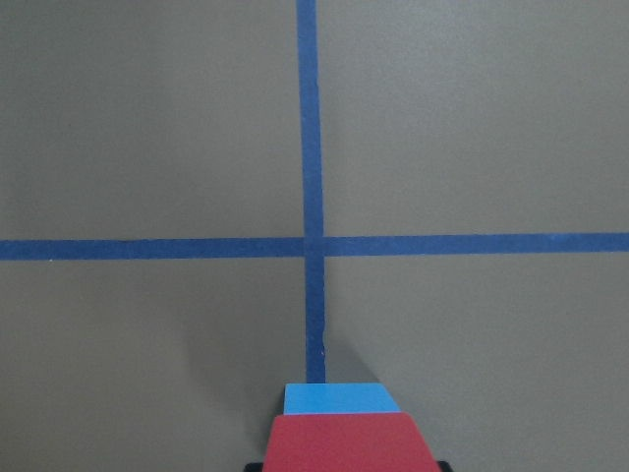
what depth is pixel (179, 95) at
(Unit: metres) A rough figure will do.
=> 0.23
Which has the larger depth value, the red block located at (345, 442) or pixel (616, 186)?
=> pixel (616, 186)
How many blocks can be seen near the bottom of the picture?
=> There are two blocks.
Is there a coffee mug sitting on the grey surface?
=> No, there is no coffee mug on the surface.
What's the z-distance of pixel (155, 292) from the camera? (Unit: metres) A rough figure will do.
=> 0.23
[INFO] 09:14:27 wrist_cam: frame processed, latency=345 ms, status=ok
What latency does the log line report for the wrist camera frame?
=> 345 ms
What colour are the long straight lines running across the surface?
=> The lines are blue.
